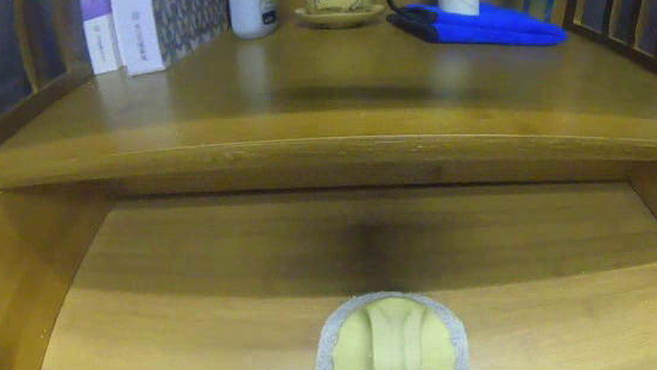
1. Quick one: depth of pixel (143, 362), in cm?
19.7 centimeters
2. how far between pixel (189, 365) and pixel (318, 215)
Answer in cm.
15.6 centimeters
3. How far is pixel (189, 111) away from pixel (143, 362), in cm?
17.1 centimeters
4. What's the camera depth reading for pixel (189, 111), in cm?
19.8 centimeters
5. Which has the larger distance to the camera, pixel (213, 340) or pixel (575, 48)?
Pixel (575, 48)
